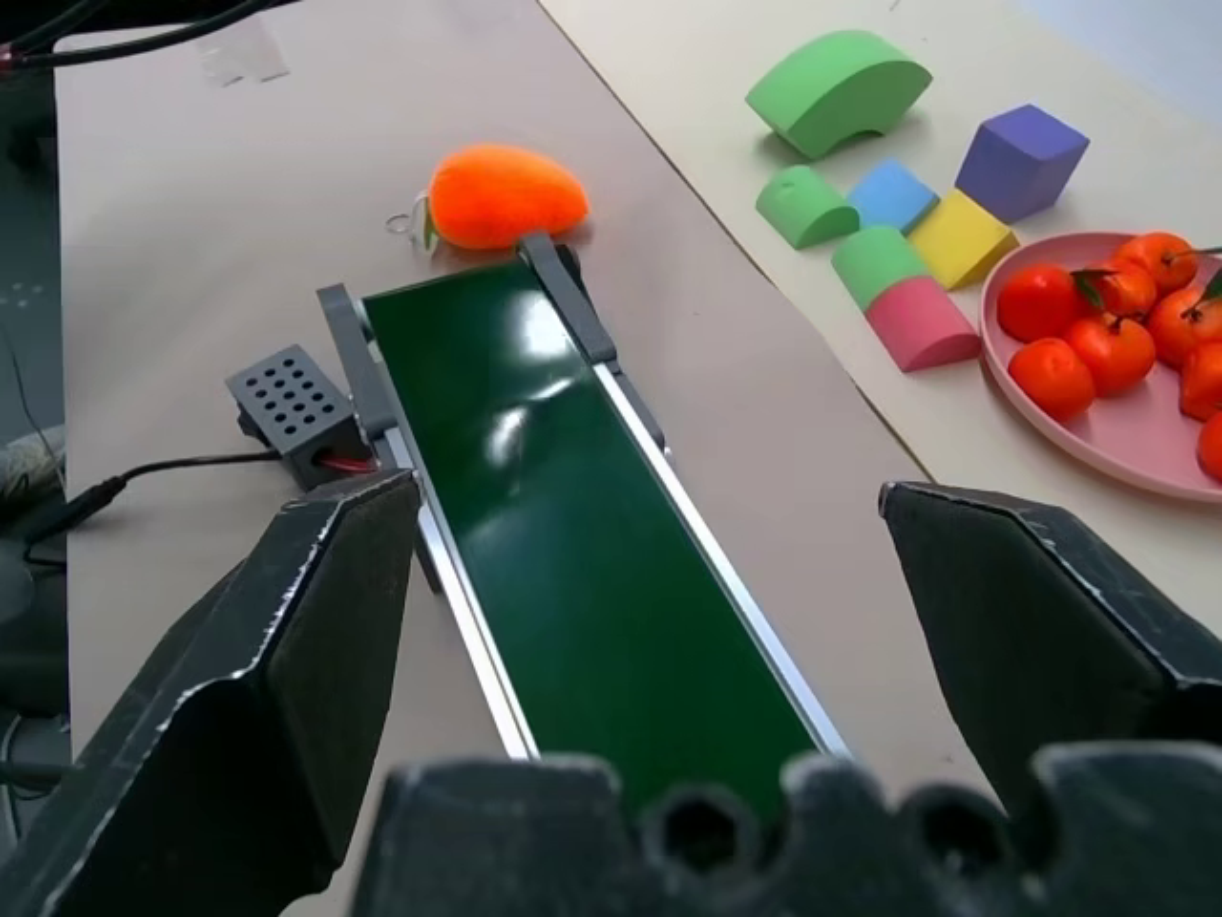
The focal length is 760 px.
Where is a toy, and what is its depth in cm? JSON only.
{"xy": [1024, 153], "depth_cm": 45.8}
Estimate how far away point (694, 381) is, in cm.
41.1
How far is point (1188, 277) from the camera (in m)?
0.411
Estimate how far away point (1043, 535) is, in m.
0.071
